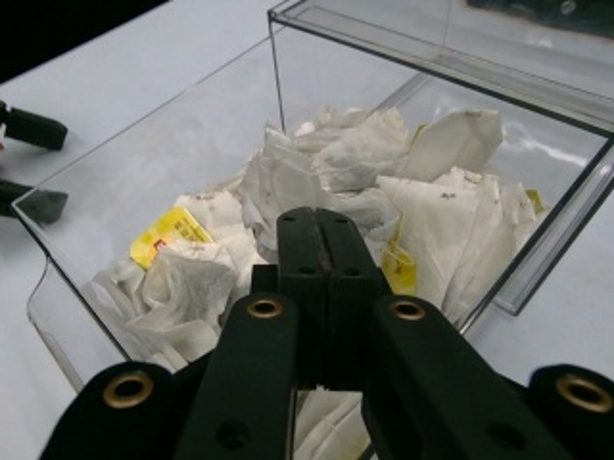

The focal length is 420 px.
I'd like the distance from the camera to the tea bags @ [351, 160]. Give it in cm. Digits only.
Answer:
19.2
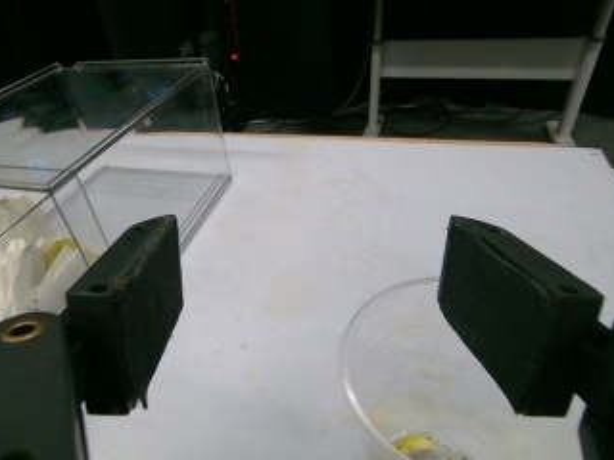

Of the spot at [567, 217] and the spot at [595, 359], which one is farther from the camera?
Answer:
spot at [567, 217]
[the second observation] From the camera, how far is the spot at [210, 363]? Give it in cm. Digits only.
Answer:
23.7
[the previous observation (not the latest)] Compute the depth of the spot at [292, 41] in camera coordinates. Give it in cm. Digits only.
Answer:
19.2
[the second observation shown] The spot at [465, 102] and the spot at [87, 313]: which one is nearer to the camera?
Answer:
spot at [87, 313]
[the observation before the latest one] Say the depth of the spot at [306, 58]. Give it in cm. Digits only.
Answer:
19.5
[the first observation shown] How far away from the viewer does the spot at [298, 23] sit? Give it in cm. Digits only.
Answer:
18.3
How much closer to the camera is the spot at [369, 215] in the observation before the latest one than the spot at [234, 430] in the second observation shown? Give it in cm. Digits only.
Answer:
6.6
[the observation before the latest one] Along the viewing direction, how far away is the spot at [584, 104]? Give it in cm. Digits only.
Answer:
13.4
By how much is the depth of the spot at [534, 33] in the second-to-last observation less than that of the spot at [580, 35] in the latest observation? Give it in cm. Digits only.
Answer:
134.6
